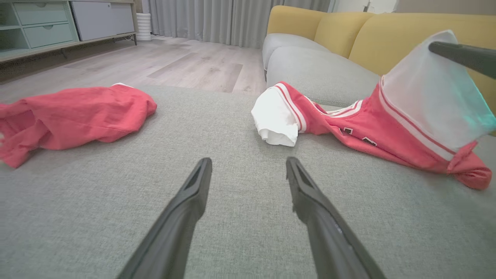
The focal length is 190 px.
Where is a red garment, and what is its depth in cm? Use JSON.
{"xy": [55, 121], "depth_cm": 20.5}
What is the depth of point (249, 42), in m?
3.379
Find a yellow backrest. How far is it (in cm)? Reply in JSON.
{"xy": [340, 25], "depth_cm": 169.1}
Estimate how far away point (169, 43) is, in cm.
283.9
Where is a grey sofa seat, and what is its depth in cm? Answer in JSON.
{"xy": [333, 80], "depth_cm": 70.0}
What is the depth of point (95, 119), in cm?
22.8
